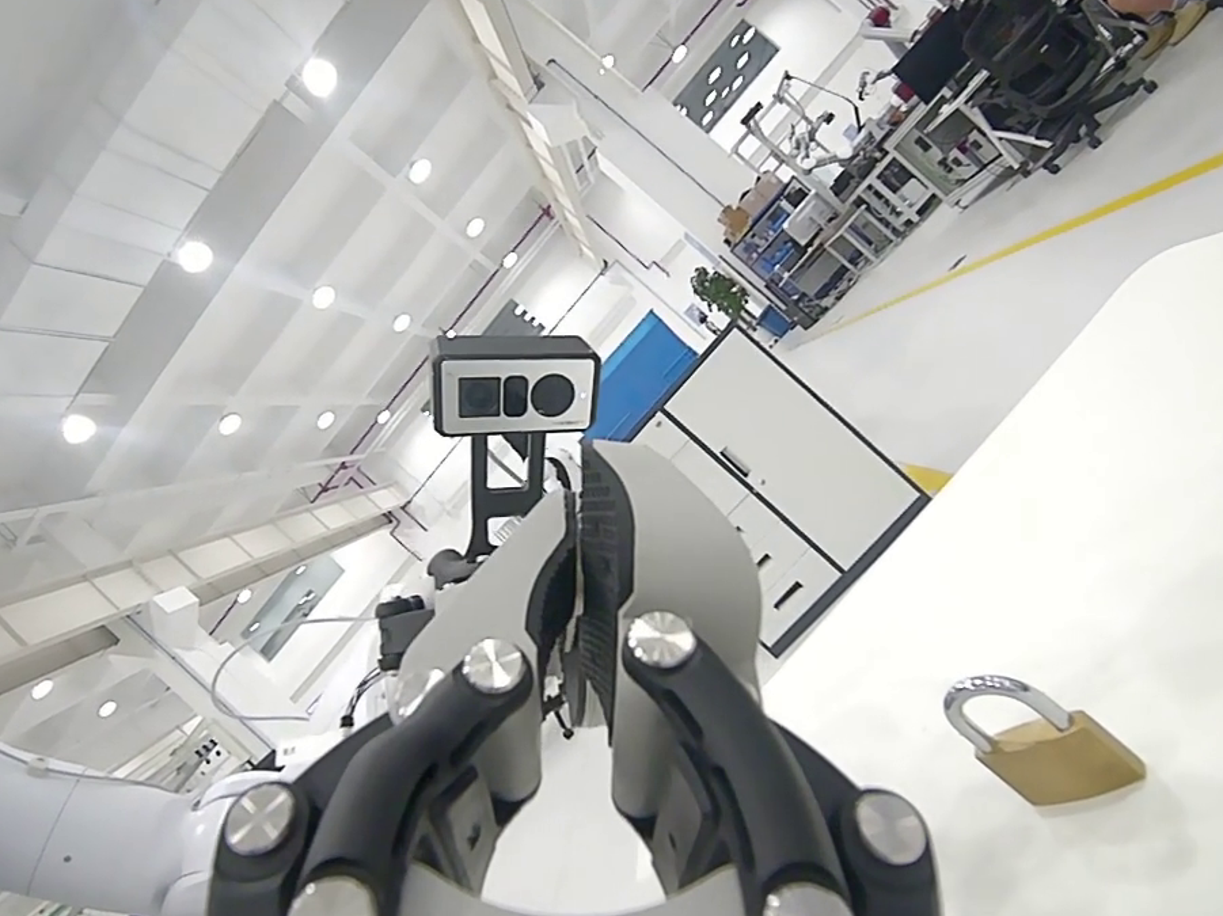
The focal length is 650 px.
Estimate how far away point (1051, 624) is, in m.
0.302
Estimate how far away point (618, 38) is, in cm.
560.1
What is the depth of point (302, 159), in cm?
397.0
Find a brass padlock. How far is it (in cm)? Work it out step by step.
Position in the image: (1051, 745)
Edges: (961, 679), (1104, 796)
Apparent span = sqrt((1104 - 961)^2 + (796 - 679)^2) = 185 px
Actual span: about 6.5 cm
Distance from the camera = focal length * actual span / apparent span = 650 * 6.5 / 185 = 22.8 cm
